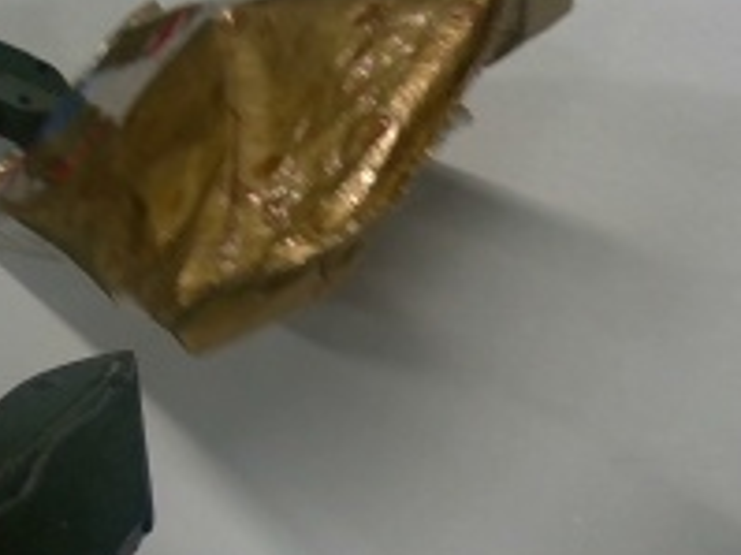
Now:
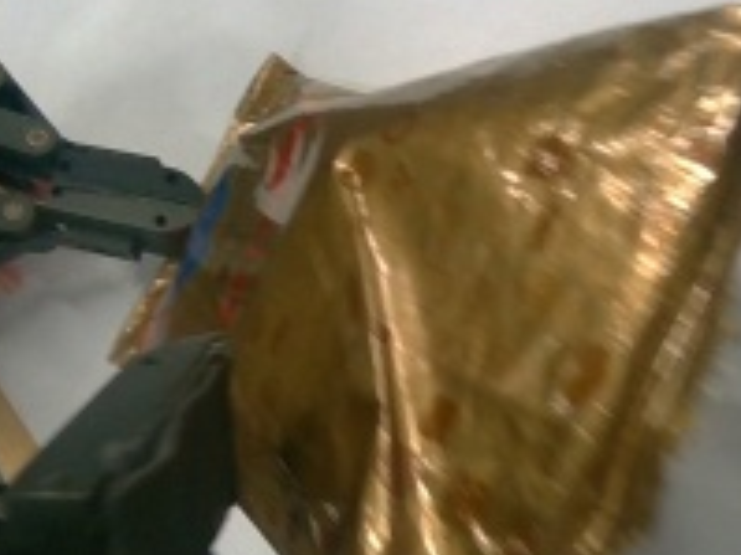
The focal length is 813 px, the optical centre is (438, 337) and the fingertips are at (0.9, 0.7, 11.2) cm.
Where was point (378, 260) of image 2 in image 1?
[241, 73]
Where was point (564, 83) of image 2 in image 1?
out of view
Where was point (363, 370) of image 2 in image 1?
[217, 135]
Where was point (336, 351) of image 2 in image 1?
[198, 127]
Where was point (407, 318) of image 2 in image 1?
[256, 106]
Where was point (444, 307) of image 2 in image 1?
[283, 103]
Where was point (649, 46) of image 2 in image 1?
out of view
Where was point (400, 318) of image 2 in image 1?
[250, 106]
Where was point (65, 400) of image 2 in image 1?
out of view
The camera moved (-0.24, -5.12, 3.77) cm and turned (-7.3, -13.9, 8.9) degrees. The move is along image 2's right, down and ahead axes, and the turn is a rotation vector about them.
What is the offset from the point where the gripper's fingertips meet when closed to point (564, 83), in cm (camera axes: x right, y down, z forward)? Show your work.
Match in image 1: out of view, so can't triangulate
Estimated depth ≈ 8.1 cm
Right of the camera = (x − centre x) × depth ÷ focal length = (564 − 438) × 8.1 ÷ 813 = 1.3 cm
Down from the camera = (y − centre y) × depth ÷ focal length = (83 − 337) × 8.1 ÷ 813 = -2.5 cm
Offset = (right, down, depth) − fingertips = (1.3, -2.5, 8.1) − (0.9, 0.7, 11.2) = (0.4, -3.2, -3.1) cm
Would closing now pinch that exact spot? no
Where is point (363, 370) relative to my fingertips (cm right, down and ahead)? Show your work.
Match in image 1: (217, 135)
Lens distortion: small
Corrected for the turn = (217, 135) rotated by (7.3, 13.9, -8.9) degrees = (378, 53)
Shift in y = 53 − 370 = -317 px
Pixels from centre = 53 − 337 = -284 px
Depth = (focal length × move down − pixels from centre × move ahead) ÷ shift = (813 × (-5.12) − (-284) × 3.77) ÷ (-317) = (-4162.56 − (-1070.68)) ÷ (-317) = -3091.88 ÷ (-317) = 9.8 cm
Right of the camera = (x − centre x) × depth ÷ focal length = (363 − 438) × 9.8 ÷ 813 = -0.9 cm
Down from the camera = (y − centre y) × depth ÷ focal length = (370 − 337) × 9.8 ÷ 813 = 0.4 cm
Offset = (right, down, depth) − fingertips = (-0.9, 0.4, 9.8) − (0.9, 0.7, 11.2) = (-1.8, -0.3, -1.4) cm
Would closing now pinch that exact spot? yes
